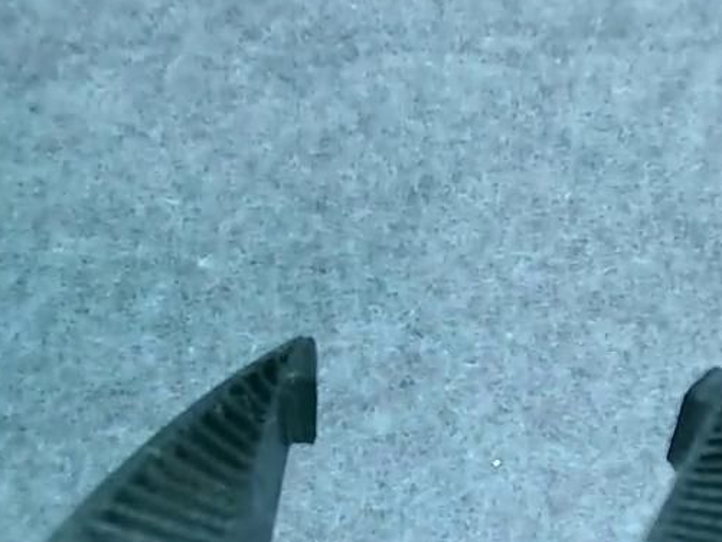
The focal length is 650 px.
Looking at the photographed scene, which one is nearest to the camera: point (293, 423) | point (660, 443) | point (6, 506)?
point (293, 423)

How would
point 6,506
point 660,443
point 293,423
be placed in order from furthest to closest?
point 660,443 > point 6,506 > point 293,423

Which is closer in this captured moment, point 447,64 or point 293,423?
point 293,423

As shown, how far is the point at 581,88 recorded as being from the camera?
192mm

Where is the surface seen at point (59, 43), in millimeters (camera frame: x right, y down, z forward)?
(-81, -61, 174)

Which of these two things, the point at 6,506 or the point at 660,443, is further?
the point at 660,443

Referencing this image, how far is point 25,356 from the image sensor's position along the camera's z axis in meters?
0.170

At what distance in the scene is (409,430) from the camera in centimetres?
18.1

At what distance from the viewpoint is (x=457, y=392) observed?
7.19 inches

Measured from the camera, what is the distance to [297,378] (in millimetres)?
111

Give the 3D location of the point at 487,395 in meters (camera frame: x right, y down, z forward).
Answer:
(0.036, 0.035, 0.184)

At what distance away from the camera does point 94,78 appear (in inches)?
6.86

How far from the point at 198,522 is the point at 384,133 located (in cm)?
12.5

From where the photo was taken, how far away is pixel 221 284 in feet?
0.579

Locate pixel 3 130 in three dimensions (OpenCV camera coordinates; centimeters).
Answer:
(-9.4, -3.7, 17.1)

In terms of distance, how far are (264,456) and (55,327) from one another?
0.098 meters

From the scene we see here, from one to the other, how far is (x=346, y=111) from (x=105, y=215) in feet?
0.234

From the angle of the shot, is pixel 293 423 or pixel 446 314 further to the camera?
pixel 446 314

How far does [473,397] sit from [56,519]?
11.3 centimetres

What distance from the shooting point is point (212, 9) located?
0.179 metres

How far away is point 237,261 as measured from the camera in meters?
0.177

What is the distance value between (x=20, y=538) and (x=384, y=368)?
102 mm

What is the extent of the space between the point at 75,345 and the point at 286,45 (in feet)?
0.324
